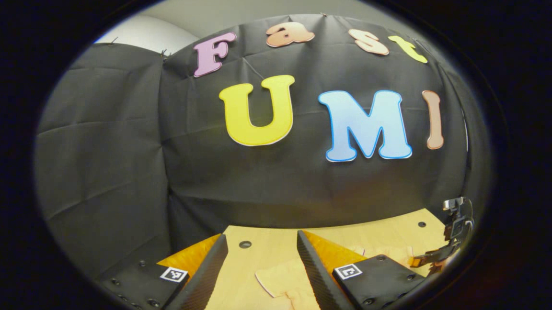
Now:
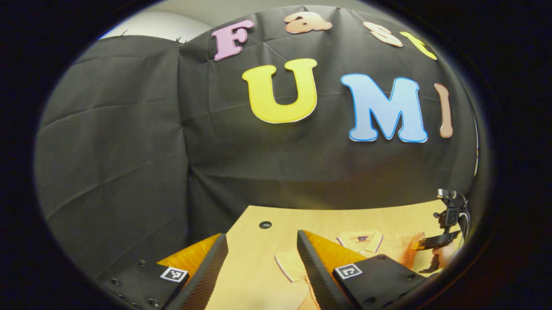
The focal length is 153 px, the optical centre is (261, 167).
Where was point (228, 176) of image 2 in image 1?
[206, 197]
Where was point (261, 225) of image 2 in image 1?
[241, 245]
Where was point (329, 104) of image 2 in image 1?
[307, 123]
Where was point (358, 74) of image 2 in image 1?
[336, 91]
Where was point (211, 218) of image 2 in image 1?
[193, 236]
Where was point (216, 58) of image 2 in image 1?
[195, 74]
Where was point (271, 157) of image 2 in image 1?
[249, 179]
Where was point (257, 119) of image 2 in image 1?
[233, 141]
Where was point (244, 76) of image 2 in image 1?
[220, 95]
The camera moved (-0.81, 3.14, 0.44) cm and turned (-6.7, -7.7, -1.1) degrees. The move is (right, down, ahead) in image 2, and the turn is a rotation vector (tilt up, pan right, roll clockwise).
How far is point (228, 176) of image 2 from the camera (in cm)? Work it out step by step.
Match in image 1: (206, 197)
Lens distortion: too large to triangulate
Depth: about 81.8 cm
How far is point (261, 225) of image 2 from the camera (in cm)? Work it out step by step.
Match in image 1: (241, 245)
Lens distortion: too large to triangulate
Depth: about 65.1 cm
